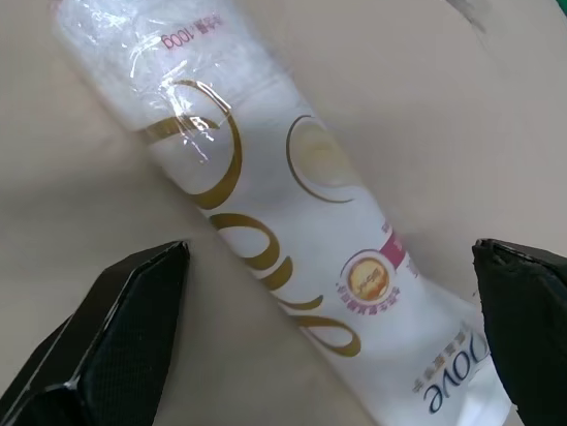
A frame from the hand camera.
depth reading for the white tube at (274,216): 9.9 cm
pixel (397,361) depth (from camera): 11.1 cm
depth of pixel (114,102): 9.3 cm
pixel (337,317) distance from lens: 10.6 cm
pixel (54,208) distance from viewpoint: 9.2 cm
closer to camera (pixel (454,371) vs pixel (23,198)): Pixel (23,198)
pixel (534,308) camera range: 7.3 cm
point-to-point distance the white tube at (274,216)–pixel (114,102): 4.5 cm
